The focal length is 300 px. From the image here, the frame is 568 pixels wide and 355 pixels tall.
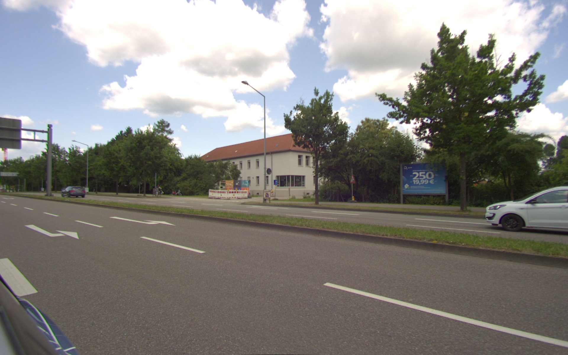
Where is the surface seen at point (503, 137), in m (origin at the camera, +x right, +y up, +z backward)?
(12.22, 2.06, -16.07)

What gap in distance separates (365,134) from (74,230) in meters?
26.6

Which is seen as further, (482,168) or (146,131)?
(146,131)

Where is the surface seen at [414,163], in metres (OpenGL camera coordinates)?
(11.95, 1.10, -26.04)

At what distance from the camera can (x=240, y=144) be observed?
251 feet

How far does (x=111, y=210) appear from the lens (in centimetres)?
1649

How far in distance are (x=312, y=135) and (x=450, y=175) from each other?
11.7 meters

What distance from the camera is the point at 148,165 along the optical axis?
40.1m

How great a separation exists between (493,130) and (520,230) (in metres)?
8.05

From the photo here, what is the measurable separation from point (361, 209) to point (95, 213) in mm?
15192

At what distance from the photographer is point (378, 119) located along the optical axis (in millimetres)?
31347

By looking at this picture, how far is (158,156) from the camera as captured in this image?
41552 mm

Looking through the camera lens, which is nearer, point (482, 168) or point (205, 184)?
point (482, 168)

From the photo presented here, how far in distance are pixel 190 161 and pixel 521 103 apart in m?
49.4

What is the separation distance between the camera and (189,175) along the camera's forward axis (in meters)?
54.4

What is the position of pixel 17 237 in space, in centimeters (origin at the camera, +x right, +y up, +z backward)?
(-737, -167, -830)

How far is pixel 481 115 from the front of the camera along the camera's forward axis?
15827 millimetres

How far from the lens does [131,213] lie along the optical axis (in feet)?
48.0

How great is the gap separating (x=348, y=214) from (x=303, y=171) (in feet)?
131

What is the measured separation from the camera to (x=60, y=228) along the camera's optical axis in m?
9.87

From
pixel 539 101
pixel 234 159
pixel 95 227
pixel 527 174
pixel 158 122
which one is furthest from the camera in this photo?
pixel 158 122

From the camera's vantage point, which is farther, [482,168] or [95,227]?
[482,168]

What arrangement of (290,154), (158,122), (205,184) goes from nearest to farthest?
(205,184)
(290,154)
(158,122)
